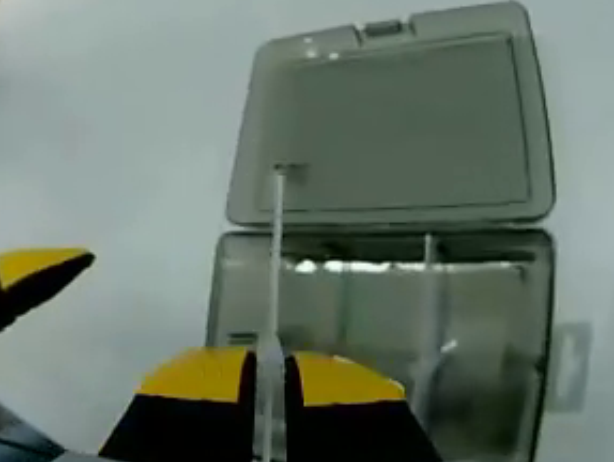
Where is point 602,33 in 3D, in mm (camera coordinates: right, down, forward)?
(172, -102, 200)

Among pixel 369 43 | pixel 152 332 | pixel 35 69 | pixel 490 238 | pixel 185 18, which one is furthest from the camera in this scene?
pixel 35 69

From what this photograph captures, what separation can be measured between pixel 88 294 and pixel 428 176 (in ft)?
0.89

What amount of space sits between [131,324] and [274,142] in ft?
0.56

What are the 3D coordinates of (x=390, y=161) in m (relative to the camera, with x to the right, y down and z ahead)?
(0.042, -0.034, 0.221)

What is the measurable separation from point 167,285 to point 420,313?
6.61 inches

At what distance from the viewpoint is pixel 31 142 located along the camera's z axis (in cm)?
41.8

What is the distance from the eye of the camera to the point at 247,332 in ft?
0.80

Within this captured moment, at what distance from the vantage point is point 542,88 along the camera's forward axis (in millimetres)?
185

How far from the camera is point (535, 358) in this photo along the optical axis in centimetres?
19.5

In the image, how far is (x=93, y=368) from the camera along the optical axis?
0.32 m

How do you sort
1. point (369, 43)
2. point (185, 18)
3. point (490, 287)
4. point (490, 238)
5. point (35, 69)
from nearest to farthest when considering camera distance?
point (490, 238) → point (490, 287) → point (369, 43) → point (185, 18) → point (35, 69)

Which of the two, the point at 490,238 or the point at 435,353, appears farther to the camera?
the point at 435,353

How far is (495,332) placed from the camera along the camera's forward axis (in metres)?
0.21

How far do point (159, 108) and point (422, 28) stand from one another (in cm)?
21.4

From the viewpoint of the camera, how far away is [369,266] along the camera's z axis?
9.50 inches

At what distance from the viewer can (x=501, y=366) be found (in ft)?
0.66

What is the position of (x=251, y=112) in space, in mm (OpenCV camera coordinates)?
(-32, -69, 255)

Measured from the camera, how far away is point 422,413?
0.21 m

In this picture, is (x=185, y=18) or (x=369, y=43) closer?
(x=369, y=43)

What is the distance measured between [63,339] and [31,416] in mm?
99

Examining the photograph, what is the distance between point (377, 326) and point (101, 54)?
14.23 inches

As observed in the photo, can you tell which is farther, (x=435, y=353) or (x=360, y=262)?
(x=360, y=262)
